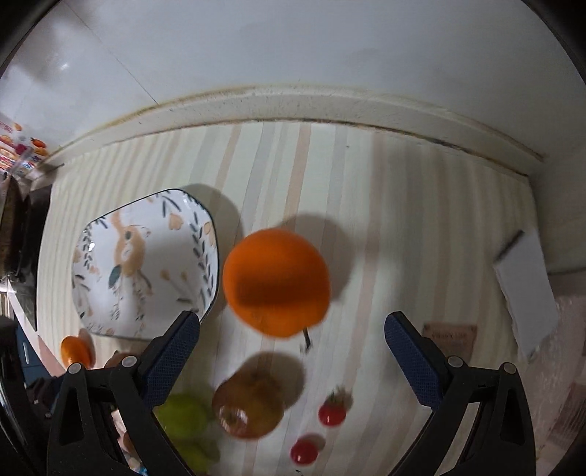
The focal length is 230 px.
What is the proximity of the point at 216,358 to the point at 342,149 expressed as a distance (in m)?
0.25

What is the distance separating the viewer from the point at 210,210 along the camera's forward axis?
22.9 centimetres

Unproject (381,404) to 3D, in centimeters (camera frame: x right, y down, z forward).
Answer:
(8.9, 15.4, 17.2)

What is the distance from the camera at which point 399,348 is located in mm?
92

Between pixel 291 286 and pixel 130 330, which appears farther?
pixel 130 330

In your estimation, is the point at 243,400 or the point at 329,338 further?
the point at 329,338

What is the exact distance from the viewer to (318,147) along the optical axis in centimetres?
22.4

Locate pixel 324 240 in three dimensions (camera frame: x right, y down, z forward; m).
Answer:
(0.030, -0.007, 0.207)

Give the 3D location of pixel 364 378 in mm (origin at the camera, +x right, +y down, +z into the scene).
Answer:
(69, 123, 180)

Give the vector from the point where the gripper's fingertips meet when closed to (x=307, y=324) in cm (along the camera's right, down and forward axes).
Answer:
(1.0, 1.5, 1.9)

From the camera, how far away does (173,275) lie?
0.22 meters

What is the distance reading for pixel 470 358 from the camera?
0.16 meters

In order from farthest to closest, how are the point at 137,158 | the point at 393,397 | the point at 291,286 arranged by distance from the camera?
the point at 137,158 → the point at 393,397 → the point at 291,286

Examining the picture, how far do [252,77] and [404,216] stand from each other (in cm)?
21.3

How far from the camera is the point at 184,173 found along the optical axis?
0.24m

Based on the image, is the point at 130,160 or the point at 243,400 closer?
the point at 243,400

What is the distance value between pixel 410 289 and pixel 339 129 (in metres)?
0.18

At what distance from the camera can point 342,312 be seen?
194 millimetres

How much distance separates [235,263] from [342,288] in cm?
9.9

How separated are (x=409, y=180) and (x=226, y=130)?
22.0 centimetres

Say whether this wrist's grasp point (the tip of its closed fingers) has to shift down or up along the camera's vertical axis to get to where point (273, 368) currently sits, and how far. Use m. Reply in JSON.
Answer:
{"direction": "down", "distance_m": 0.077}

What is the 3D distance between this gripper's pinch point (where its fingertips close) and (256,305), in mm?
28

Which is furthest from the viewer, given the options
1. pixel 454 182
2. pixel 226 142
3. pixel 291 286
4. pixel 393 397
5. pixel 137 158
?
pixel 137 158

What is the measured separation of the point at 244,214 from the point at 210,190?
0.173ft

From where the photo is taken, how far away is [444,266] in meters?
0.19

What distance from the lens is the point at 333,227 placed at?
208 millimetres

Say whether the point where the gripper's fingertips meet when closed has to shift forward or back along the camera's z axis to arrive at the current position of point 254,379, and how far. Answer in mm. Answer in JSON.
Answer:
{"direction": "forward", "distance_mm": 37}
